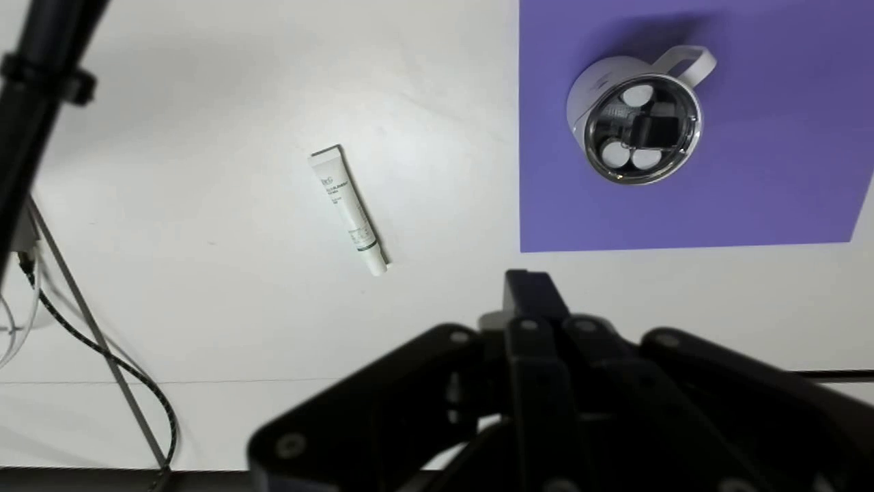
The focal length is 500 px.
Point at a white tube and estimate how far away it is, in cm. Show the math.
Pixel: (326, 161)
Endpoints: (322, 151), (374, 274)
Apparent size = sqrt((374 - 322)**2 + (274 - 151)**2) = 134 px
True size ~ 14.1 cm
Distance = focal length * true size / apparent size = 500 * 14.1 / 134 = 52.6 cm
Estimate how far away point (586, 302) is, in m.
0.565
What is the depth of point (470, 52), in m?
0.449
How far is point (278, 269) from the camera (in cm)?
57.6
